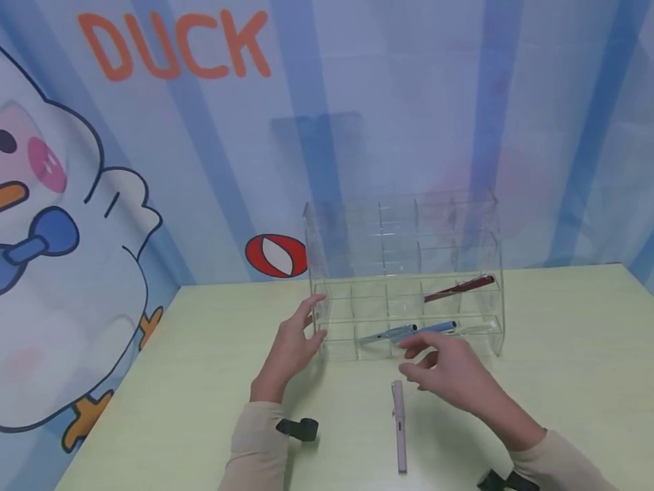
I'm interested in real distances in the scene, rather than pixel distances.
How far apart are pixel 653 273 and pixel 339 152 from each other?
65.3 cm

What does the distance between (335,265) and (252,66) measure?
0.43 meters

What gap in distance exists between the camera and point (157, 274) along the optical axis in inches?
30.23

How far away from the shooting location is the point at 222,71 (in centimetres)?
52.6

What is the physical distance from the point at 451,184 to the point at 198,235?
520 millimetres

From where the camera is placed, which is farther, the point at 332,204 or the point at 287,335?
the point at 332,204

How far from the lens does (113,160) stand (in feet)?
2.16

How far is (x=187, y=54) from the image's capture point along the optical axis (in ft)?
1.70

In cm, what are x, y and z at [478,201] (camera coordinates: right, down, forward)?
(27.2, -8.8, 61.5)

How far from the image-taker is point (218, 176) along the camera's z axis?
652 mm

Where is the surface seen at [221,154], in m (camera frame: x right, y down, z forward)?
(-0.179, -0.172, 0.620)

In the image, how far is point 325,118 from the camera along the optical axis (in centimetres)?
56.0

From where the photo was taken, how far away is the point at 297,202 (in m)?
0.67

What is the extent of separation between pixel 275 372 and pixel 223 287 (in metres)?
0.39

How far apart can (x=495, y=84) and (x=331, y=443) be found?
643 mm

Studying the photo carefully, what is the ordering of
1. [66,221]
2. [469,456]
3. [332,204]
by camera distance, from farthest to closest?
1. [332,204]
2. [66,221]
3. [469,456]

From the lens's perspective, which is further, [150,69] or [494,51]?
[150,69]

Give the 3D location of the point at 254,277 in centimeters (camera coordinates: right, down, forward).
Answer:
(-16.6, 8.0, 82.9)

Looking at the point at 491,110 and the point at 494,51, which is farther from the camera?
the point at 491,110

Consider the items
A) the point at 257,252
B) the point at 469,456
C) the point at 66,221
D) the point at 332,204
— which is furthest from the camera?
the point at 257,252

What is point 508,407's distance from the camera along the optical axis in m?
0.35

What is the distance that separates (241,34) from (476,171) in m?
0.43

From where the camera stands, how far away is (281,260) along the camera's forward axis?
0.77m
